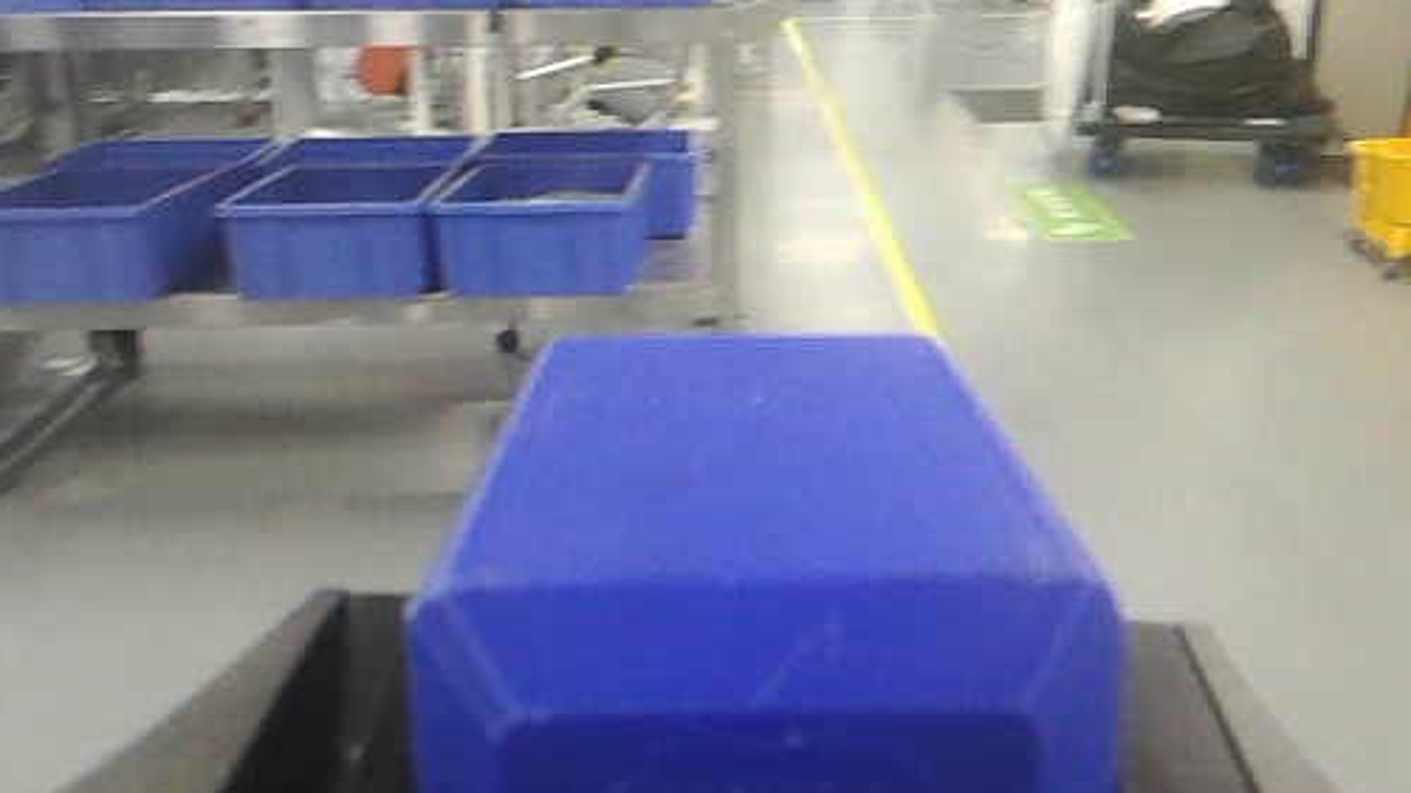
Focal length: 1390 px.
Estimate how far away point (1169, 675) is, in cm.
10.1
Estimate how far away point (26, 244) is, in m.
2.408
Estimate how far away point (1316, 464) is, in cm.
266.9
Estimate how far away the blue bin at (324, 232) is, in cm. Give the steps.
Real size ≈ 34.7 cm
Edges: (224, 235), (427, 230)
Apparent size = √((427 - 224)² + (235 - 230)²) = 203 px
Distance from the camera = focal length × real size / apparent size = 1390 × 34.7 / 203 = 237.6 cm
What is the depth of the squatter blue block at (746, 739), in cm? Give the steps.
Real size ≈ 4.2 cm
Edges: (416, 739), (1113, 739)
Apparent size = 1113 - 416 = 697 px
Distance from the camera = focal length × real size / apparent size = 1390 × 4.2 / 697 = 8.4 cm
